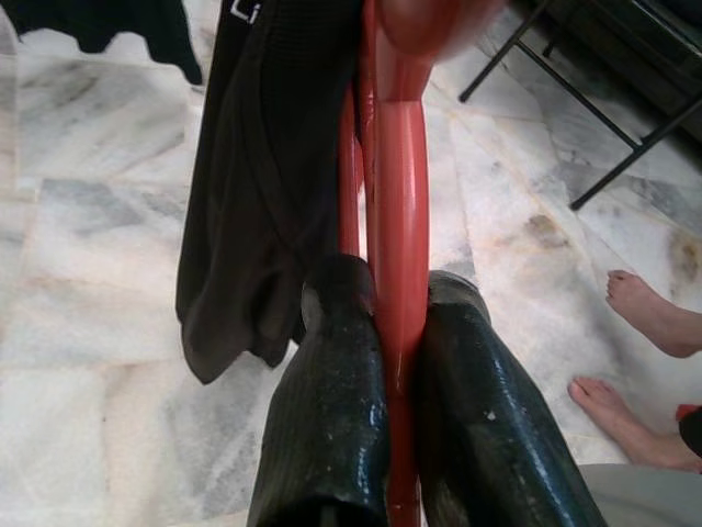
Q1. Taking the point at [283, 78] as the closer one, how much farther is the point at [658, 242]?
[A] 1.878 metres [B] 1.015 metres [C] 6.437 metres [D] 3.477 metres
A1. B

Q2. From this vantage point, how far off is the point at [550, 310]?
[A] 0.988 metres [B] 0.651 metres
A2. A

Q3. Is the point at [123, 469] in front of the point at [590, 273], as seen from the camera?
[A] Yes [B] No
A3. A

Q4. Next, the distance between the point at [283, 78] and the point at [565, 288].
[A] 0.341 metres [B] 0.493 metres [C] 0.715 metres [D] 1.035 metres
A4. D

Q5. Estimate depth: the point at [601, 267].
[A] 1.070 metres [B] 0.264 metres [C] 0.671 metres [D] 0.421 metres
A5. A

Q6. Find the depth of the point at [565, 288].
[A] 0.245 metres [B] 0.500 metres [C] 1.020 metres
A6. C

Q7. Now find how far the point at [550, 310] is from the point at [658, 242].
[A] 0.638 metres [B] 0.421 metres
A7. B

